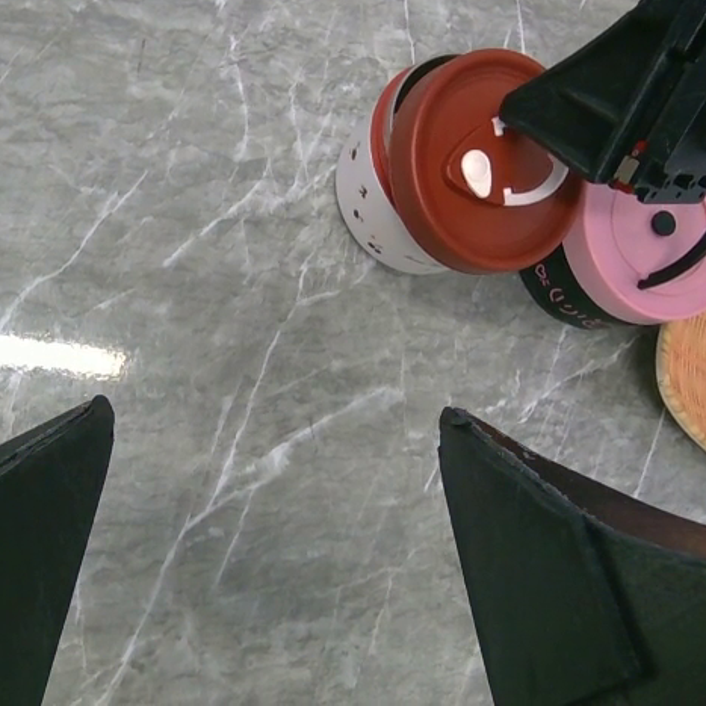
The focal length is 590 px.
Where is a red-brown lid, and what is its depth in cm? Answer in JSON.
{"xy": [483, 195], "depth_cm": 29.9}
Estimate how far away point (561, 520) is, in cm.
8.1
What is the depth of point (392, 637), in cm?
35.9
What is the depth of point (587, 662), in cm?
7.4
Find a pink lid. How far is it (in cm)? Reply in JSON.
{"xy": [623, 238], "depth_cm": 35.9}
